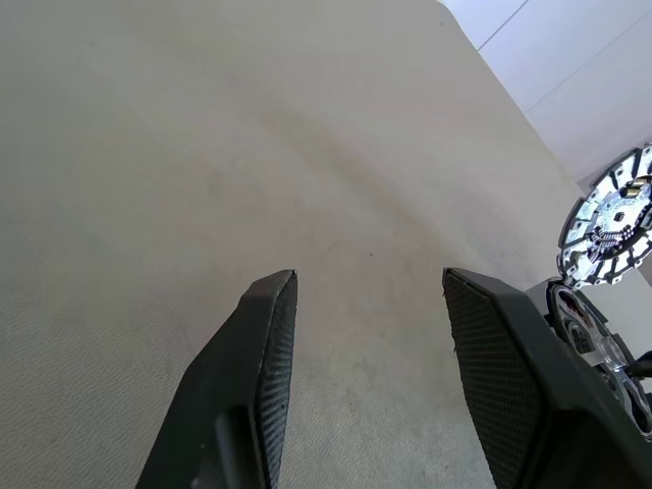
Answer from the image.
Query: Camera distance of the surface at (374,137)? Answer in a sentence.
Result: Along the camera's viewing axis, the surface at (374,137) is 10.3in out.
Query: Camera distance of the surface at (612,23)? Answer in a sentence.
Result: Along the camera's viewing axis, the surface at (612,23) is 35.2in out.
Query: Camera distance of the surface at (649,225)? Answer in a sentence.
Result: Along the camera's viewing axis, the surface at (649,225) is 7.4in out.
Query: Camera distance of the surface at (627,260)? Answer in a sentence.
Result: Along the camera's viewing axis, the surface at (627,260) is 7.8in out.
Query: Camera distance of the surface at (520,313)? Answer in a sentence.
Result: Along the camera's viewing axis, the surface at (520,313) is 2.8in out.
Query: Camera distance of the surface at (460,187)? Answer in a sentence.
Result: Along the camera's viewing axis, the surface at (460,187) is 11.7in out.
